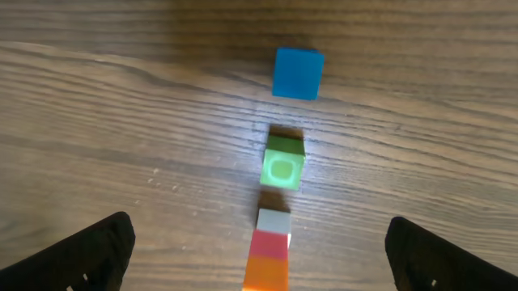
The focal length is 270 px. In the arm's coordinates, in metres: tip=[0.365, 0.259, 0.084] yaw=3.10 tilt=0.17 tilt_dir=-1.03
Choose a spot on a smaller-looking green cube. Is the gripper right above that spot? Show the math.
Smaller-looking green cube: pixel (285, 154)
Going straight down, the gripper lands at: (271, 156)
Gap right in the picture ≈ 0.009 m
Gap up in the picture ≈ 0.001 m
Picture right, in the arm's axes = (cos(yaw), sin(yaw)) = (cos(3.10), sin(3.10)) = (-0.999, 0.042)
Picture up, in the arm's axes = (-sin(yaw), cos(yaw)) = (-0.042, -0.999)
Move = gap right × picture right + gap up × picture up = 0.009 × (-0.999, 0.042) + 0.001 × (-0.042, -0.999) = (-0.009, -0.001) m
New position = tip + move = (0.365, 0.259) + (-0.009, -0.001) = (0.356, 0.258) m
Distance to move = √((-0.009)² + (-0.001)²) = 0.009 m
Lined up (within 0.02 m)? 0.009 < 0.02, so yes
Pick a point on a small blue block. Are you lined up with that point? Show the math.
Small blue block: pixel (299, 63)
Going straight down, the gripper lands at: (271, 156)
Gap right in the picture ≈ 0.014 m
Gap up in the picture ≈ 0.057 m
Picture right, in the arm's axes = (cos(yaw), sin(yaw)) = (cos(3.10), sin(3.10)) = (-0.999, 0.042)
Picture up, in the arm's axes = (-sin(yaw), cos(yaw)) = (-0.042, -0.999)
Move = gap right × picture right + gap up × picture up = 0.014 × (-0.999, 0.042) + 0.057 × (-0.042, -0.999) = (-0.016, -0.056) m
New position = tip + move = (0.365, 0.259) + (-0.016, -0.056) = (0.349, 0.203) m
Distance to move = √((-0.016)² + (-0.056)²) = 0.058 m
Lined up (within 0.02 m)? 0.058 ≥ 0.02, so no
